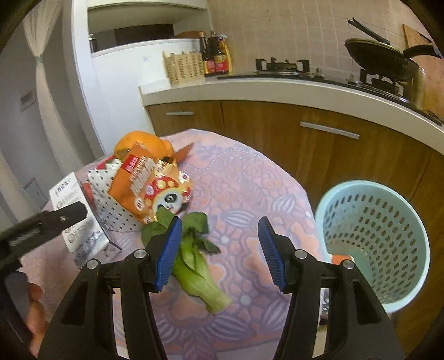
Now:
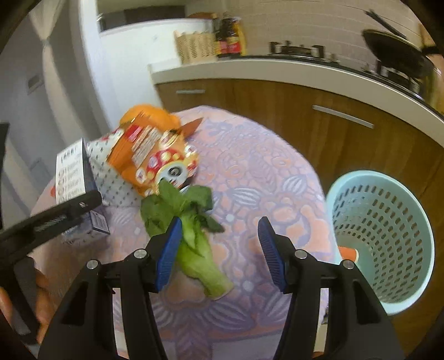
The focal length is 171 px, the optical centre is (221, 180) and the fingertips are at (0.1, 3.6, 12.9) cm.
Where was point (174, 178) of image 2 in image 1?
[171, 204]
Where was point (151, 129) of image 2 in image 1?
[147, 158]
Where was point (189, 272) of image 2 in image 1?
[190, 291]
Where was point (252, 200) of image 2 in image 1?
[245, 222]
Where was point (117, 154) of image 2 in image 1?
[117, 184]
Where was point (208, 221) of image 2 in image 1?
[205, 243]
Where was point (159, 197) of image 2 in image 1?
[158, 224]
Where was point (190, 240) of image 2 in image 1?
[189, 262]
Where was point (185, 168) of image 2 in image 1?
[180, 195]
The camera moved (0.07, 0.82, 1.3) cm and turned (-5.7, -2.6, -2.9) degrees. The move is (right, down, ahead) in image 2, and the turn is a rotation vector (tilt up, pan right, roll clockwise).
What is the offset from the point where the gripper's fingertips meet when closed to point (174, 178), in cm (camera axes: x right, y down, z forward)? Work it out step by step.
In image 1: (171, 204)
Lens distortion: small
With the camera's turn undone = (171, 204) rotated by (5.7, 2.6, 2.9) degrees = (179, 184)
Parallax in y = 184 - 178 = 6 px, too small to triangulate
Depth: about 18.5 cm
Right of the camera = (x - centre x) * depth / focal length = (174 - 221) * 18.5 / 171 = -5.1 cm
Down from the camera = (y - centre y) * depth / focal length = (178 - 180) * 18.5 / 171 = -0.2 cm
Offset = (right, down, depth) - fingertips = (-5.1, -0.2, 18.5) - (0.1, 3.6, 12.9) = (-5.2, -3.8, 5.6) cm
Would closing now pinch that exact spot? no
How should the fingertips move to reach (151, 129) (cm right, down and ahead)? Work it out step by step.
In image 1: (147, 158)
Lens distortion: small
With the camera's turn undone = (147, 158) rotated by (5.7, 2.6, 2.9) degrees = (156, 137)
Parallax in y = 137 - 129 = 8 px, too small to triangulate
Depth: about 16.0 cm
Right of the camera: about -7.2 cm
Down from the camera: about -5.3 cm
Offset = (right, down, depth) - fingertips = (-7.2, -5.3, 16.0) - (0.1, 3.6, 12.9) = (-7.3, -8.9, 3.1) cm
Would closing now pinch that exact spot? no
